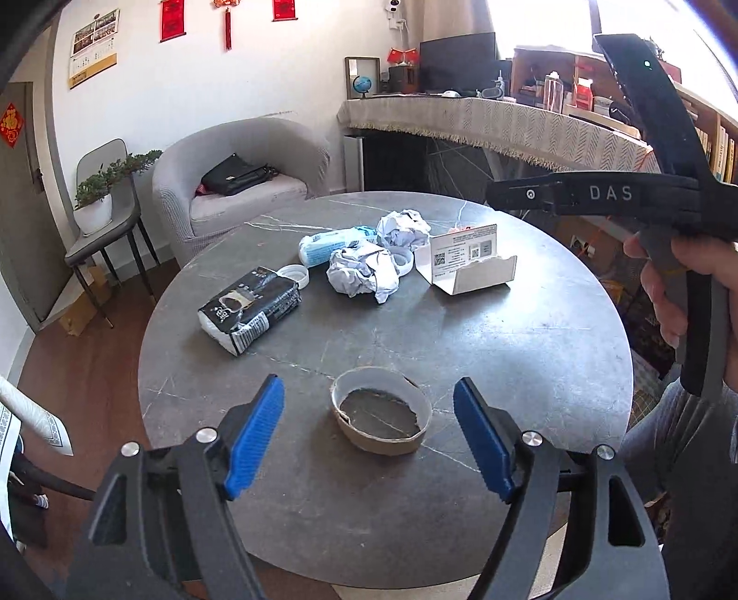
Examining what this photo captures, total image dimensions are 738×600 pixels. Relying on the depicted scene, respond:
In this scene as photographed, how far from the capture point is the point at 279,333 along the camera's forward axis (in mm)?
207

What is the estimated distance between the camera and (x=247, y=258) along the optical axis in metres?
0.297

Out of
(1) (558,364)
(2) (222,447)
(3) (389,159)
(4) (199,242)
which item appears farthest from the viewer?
(3) (389,159)

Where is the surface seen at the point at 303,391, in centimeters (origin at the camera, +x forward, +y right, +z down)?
(16.9, -4.0, 5.3)

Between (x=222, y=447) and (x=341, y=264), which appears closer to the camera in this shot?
(x=222, y=447)

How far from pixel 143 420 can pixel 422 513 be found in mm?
189

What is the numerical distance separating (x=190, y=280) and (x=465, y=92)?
4.116ft

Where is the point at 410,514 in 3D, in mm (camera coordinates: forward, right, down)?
(109, 21, 102)

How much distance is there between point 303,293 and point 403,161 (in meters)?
1.567

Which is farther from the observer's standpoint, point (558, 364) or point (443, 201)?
point (443, 201)

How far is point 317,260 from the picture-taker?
0.250 m

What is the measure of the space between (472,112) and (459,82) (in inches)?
24.29

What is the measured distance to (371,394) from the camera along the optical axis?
16.7 centimetres

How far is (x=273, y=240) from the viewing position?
0.324m

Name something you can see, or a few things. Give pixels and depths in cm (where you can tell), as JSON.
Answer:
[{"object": "cardboard tape ring", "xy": [381, 416]}, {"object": "round grey marble table", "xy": [531, 351], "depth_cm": 18.3}, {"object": "black packet", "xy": [252, 309], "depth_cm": 19.2}]

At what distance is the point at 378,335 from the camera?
203 millimetres

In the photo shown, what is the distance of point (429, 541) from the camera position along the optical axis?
0.097 meters

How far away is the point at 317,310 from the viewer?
22.5 centimetres
